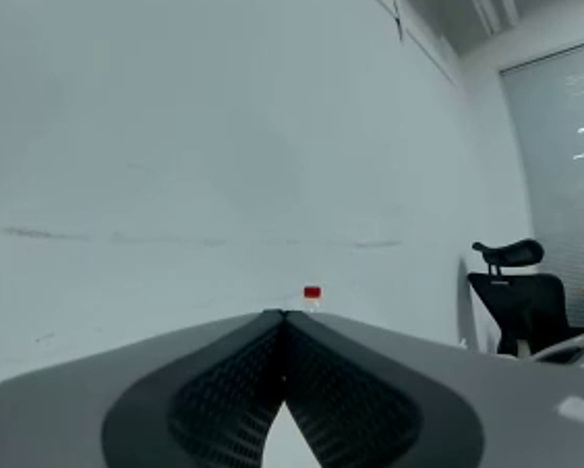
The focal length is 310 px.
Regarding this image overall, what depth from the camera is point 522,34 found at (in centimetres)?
181.9

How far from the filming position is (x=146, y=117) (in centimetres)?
43.0

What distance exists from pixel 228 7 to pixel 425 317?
1162mm

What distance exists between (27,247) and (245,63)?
20.10 inches

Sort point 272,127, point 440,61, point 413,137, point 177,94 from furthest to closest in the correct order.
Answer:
point 440,61 → point 413,137 → point 272,127 → point 177,94

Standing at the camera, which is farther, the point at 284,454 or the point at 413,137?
the point at 413,137

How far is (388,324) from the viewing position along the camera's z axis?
0.916 meters

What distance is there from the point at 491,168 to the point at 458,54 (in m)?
1.039

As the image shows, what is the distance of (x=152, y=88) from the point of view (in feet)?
1.428

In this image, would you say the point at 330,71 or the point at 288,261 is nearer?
the point at 288,261

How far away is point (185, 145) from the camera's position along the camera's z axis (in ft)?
1.576

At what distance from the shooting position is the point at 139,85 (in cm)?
42.0

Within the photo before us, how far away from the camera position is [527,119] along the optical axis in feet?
6.339

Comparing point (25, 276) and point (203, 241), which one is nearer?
point (25, 276)

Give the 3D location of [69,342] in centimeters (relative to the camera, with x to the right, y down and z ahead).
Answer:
(-28.2, 15.2, 35.4)

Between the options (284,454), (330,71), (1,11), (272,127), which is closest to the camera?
(1,11)

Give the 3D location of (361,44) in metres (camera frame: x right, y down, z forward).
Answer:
(0.250, -0.648, 0.941)

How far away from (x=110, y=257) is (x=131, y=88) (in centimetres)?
25.8

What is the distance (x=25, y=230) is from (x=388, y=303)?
87.9 cm

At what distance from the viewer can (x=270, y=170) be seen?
2.018 ft

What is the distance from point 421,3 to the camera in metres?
1.707

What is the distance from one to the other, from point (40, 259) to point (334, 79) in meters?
0.797

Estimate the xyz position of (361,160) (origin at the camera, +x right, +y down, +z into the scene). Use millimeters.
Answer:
(201, -207, 868)
